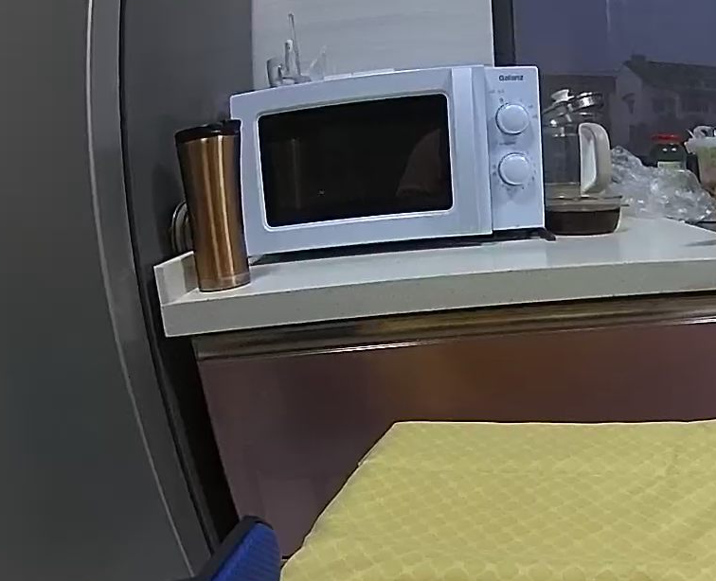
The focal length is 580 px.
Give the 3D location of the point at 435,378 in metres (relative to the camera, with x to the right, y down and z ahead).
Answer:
(0.083, 0.095, 0.622)

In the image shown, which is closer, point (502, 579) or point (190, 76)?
point (502, 579)

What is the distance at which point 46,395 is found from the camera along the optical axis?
56.7 cm

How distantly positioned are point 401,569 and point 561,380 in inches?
15.85

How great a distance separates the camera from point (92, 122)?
519 millimetres

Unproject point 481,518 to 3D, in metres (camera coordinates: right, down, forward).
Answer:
(0.065, 0.126, 0.299)

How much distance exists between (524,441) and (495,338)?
0.785 ft

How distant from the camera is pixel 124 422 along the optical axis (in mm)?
564

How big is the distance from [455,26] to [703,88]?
624 mm

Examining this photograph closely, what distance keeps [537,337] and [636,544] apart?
0.371 metres

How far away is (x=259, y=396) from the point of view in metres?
0.646

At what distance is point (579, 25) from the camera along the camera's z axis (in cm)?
115.6

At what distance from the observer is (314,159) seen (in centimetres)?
80.1

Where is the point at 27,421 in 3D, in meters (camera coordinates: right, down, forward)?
(-0.389, 0.132, 0.577)

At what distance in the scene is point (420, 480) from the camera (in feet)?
1.153

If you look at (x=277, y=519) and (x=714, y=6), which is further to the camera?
(x=714, y=6)

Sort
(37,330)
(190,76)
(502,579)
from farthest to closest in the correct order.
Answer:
(190,76)
(37,330)
(502,579)

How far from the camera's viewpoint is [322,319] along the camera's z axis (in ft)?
2.040

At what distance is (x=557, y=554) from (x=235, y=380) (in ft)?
1.505

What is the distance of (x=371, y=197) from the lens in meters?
0.802

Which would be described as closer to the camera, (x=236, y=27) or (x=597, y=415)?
(x=597, y=415)

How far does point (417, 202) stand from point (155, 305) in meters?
0.374

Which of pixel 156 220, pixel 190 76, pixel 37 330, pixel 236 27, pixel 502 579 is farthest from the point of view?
pixel 236 27
